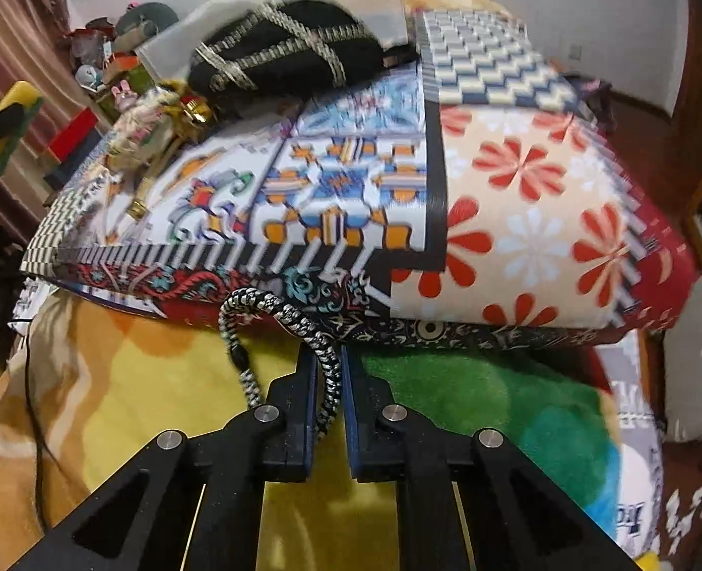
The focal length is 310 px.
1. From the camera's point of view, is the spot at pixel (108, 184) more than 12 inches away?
No
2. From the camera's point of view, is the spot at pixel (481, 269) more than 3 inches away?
Yes
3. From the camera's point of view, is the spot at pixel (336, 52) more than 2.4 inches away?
Yes
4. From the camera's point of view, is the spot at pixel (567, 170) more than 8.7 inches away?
No
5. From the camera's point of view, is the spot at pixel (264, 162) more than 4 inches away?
Yes
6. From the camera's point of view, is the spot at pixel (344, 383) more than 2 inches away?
Yes
